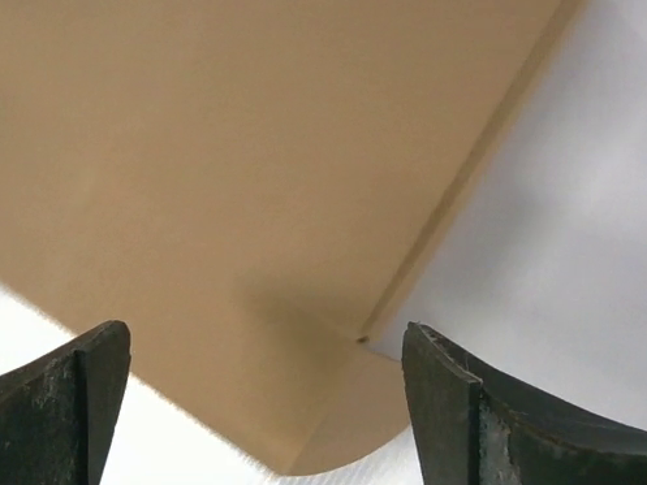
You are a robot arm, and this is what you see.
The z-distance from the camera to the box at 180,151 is 0.20 m.
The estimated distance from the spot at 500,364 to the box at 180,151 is 0.16 m.
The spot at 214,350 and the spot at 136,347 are 0.03 m apart.
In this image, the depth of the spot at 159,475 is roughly 0.26 m.
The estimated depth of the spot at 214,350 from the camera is 0.20 m.
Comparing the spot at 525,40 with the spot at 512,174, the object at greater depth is the spot at 512,174.
